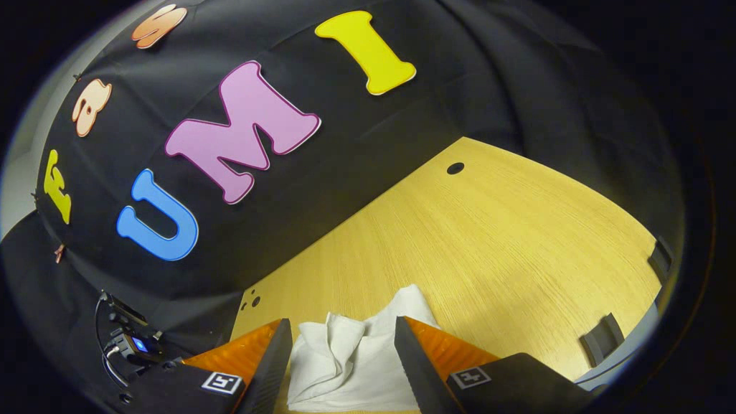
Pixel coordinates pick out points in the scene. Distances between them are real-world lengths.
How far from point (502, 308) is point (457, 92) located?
0.796 m

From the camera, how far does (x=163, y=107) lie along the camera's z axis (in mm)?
366

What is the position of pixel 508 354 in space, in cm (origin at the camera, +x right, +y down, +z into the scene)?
(20.3, 21.6, 20.6)

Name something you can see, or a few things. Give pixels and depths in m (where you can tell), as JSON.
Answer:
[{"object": "trousers", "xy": [355, 361]}, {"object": "worktop", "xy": [495, 232], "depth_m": 0.405}]

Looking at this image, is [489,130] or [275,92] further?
[489,130]

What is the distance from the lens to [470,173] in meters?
0.614

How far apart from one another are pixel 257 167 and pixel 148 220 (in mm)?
441

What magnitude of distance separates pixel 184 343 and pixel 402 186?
1.228 meters

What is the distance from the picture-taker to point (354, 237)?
28.30 inches

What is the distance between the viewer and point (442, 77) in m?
0.654

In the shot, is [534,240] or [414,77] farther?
[414,77]

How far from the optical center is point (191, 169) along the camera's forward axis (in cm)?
49.7

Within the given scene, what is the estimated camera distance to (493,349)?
0.744 ft

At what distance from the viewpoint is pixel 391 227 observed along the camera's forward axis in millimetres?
647

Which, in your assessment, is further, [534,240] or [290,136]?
[290,136]

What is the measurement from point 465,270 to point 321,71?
0.632 meters

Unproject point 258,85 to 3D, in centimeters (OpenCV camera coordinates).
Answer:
(-26.4, -36.2, 46.4)

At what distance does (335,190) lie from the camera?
75.2 centimetres
